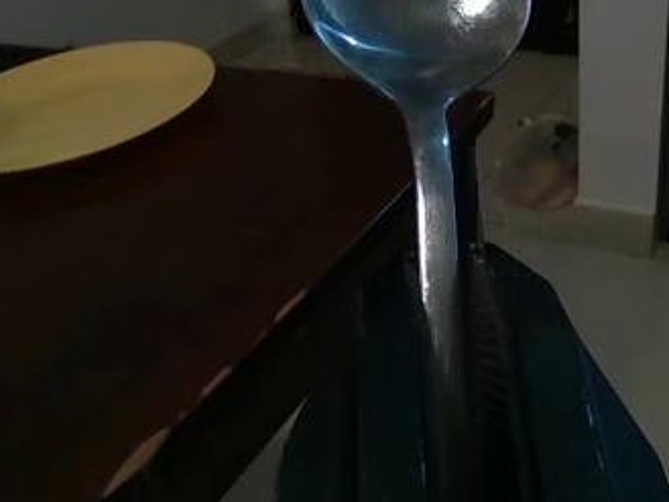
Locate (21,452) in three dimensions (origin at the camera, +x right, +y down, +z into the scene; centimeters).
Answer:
(-11.6, 7.4, 31.7)

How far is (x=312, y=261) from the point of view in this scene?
0.40 meters

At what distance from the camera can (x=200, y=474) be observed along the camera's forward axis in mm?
337

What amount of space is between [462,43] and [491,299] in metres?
0.05

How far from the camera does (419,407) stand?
76 mm

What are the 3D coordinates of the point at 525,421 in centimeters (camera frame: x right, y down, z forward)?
(1.7, 1.5, 7.4)

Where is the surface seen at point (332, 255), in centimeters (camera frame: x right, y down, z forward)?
(-0.1, 0.1, 40.2)

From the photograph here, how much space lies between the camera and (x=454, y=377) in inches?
3.48

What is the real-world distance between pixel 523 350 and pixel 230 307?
0.997 ft

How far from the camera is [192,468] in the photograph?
0.33 m

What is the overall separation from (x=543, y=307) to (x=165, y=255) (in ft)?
1.16

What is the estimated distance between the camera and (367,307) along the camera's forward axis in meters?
0.09

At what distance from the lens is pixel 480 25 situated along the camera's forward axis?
0.12 meters

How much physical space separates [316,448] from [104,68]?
645mm

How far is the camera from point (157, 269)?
41.3 cm

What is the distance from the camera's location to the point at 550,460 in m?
0.07

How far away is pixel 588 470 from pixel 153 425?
0.27 m
